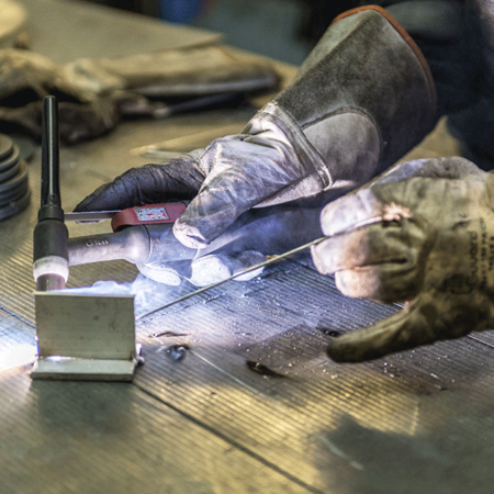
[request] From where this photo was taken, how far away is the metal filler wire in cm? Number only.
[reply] 74.9
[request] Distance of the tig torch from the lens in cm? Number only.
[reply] 72.9
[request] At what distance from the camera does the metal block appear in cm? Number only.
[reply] 65.9
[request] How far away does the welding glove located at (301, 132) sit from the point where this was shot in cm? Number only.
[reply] 75.5
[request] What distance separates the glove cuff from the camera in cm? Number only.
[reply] 80.4
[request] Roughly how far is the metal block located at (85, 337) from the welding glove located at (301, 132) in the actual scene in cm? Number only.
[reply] 24.2
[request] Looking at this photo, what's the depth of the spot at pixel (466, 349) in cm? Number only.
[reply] 71.9
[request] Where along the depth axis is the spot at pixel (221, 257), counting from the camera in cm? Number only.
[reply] 75.5
